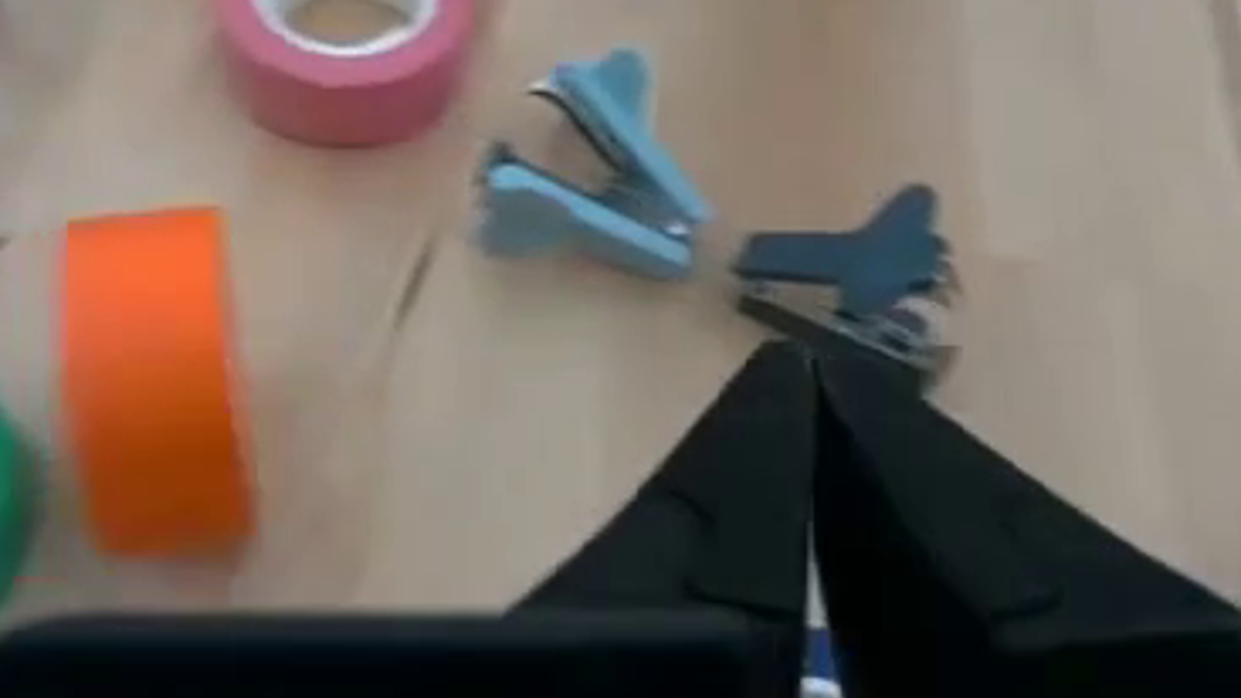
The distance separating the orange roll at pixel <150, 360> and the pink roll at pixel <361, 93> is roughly 95 mm.
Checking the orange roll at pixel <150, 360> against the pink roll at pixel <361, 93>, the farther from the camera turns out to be the pink roll.
